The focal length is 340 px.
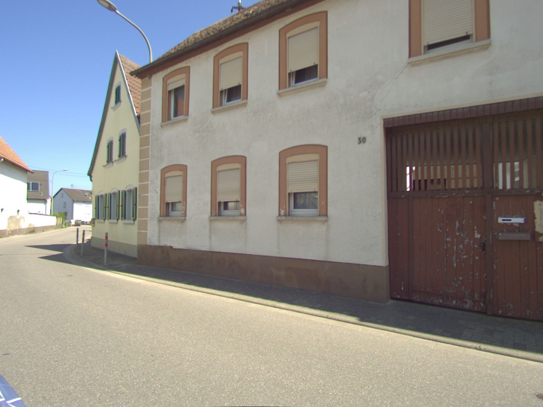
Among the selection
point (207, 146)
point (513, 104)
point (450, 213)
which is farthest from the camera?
point (207, 146)

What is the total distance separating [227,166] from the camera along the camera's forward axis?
845cm

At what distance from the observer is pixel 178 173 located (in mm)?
9469

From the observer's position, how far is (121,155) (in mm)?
14287

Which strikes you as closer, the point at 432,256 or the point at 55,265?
the point at 432,256

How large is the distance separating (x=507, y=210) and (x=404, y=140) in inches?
110

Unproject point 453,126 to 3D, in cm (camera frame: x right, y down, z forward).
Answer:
(342, -141, 654)

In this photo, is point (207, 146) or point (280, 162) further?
point (207, 146)

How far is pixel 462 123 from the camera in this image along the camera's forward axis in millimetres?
6450

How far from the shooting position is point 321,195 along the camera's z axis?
7.41 m

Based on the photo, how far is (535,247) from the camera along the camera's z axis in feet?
17.2

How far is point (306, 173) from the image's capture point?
7.16 m

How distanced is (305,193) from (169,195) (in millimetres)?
4274

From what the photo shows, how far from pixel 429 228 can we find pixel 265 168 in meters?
3.56

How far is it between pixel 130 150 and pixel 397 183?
34.8ft

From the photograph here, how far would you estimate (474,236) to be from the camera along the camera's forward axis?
18.6ft

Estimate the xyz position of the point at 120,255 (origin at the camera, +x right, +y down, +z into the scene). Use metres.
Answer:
(-6.00, 2.02, 13.13)

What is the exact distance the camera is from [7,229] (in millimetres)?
25430

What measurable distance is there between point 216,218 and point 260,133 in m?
2.34

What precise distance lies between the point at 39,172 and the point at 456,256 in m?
65.7

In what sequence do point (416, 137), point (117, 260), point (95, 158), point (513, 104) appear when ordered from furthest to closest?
point (95, 158), point (117, 260), point (416, 137), point (513, 104)

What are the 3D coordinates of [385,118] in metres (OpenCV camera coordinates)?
(2.08, -1.52, 6.33)
